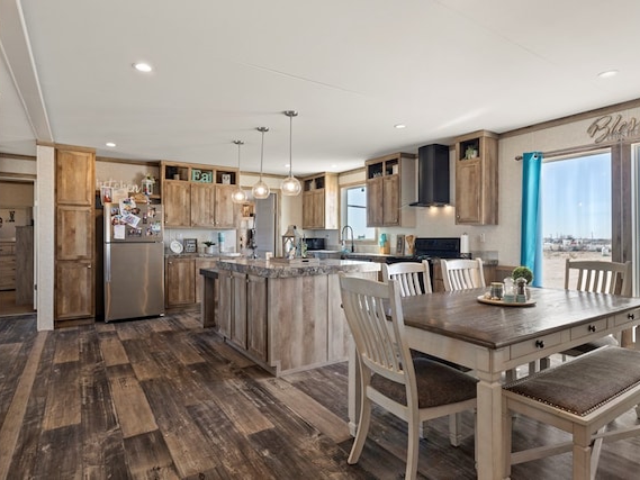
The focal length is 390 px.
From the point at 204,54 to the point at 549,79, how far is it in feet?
8.84

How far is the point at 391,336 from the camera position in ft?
5.89

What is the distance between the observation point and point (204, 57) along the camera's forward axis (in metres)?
2.78

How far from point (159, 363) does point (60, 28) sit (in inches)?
108

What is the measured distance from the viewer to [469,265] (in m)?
3.14

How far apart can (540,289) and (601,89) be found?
1907 millimetres

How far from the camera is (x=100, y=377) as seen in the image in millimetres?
3318

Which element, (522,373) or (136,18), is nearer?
(136,18)

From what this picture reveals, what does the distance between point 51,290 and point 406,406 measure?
203 inches

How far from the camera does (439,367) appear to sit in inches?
78.1

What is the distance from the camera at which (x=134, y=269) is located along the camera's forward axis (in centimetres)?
553

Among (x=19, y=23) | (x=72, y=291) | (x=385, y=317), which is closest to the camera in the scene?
(x=385, y=317)

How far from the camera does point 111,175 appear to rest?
6.25m

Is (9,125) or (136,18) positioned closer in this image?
(136,18)

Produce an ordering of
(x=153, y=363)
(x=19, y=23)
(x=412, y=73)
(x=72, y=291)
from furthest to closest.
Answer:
(x=72, y=291) → (x=153, y=363) → (x=412, y=73) → (x=19, y=23)

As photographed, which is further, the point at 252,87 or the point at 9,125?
the point at 9,125

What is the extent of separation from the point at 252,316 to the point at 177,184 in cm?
364

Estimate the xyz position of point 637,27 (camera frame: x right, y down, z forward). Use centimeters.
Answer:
(194, -130, 231)

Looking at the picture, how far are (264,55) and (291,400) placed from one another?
2480 mm

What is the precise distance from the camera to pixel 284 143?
525 centimetres

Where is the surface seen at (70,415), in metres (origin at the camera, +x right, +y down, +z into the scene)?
(-1.67, 1.18, 2.63)

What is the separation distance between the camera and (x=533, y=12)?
2.19 metres

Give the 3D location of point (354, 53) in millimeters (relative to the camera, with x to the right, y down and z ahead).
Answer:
(245, -1305, 2690)
